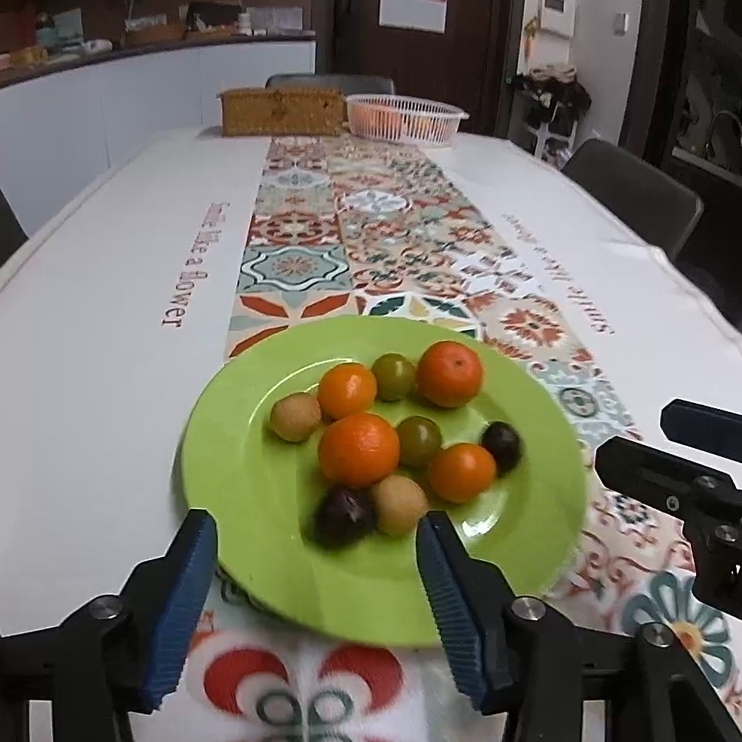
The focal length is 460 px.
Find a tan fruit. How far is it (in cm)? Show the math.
Position in the image: (401, 504)
Opposite edges: (396, 474), (406, 535)
Span in pixels = √((406 - 396)² + (535 - 474)²) = 62 px
Physical span ≈ 2.9 cm
Depth = focal length × physical span / span in pixels = 460 × 2.9 / 62 = 21.5 cm
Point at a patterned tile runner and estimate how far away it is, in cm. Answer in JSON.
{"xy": [368, 230], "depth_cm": 47.9}
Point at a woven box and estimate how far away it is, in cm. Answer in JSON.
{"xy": [284, 110], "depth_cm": 80.7}
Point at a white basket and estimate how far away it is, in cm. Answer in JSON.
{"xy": [407, 116], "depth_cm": 77.0}
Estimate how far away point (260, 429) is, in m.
0.26
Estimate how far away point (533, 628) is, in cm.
7.0
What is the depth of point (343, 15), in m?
1.62
